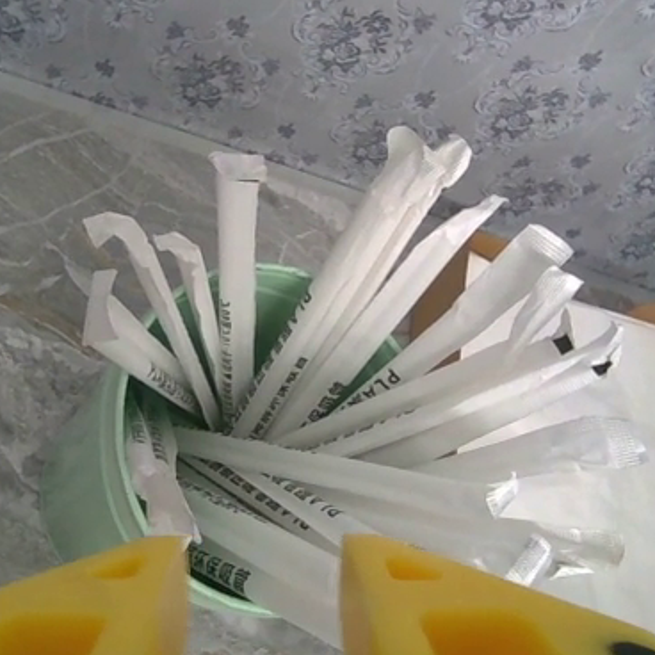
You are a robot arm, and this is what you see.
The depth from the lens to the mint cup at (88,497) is 228 mm.
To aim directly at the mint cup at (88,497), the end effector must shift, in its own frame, down.
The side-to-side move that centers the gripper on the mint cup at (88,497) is 56 mm to the left.
